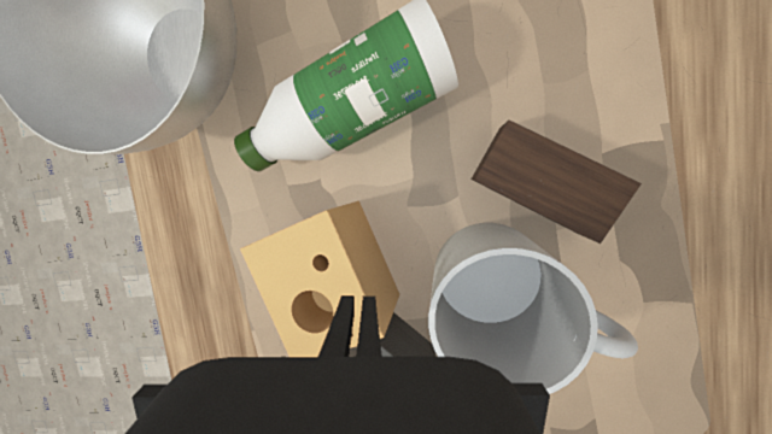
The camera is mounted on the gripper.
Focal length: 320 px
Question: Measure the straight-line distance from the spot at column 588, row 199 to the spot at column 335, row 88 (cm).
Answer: Approx. 16.5 cm

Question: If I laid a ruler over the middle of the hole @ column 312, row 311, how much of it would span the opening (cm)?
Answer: Approx. 2.8 cm

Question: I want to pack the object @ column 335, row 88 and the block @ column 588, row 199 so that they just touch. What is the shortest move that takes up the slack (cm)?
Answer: Approx. 3.8 cm

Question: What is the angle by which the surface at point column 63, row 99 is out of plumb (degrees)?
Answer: Approx. 21°

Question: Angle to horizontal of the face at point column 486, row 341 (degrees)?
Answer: Approx. 90°

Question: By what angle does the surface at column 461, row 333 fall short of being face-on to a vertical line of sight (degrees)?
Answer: Approx. 90°

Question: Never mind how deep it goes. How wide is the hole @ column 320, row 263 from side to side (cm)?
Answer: Approx. 1.1 cm

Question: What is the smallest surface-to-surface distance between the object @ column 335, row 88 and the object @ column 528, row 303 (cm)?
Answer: Approx. 9.0 cm

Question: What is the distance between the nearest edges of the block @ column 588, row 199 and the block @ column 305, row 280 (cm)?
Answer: Approx. 8.5 cm

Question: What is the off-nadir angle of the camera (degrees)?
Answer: Approx. 13°

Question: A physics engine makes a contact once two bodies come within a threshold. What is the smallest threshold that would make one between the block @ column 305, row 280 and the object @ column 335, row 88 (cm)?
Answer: Approx. 3.6 cm

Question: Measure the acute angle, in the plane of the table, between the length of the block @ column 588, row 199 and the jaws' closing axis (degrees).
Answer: Approx. 26°

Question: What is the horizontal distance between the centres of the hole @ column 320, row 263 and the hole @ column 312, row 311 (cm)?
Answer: Approx. 3.2 cm

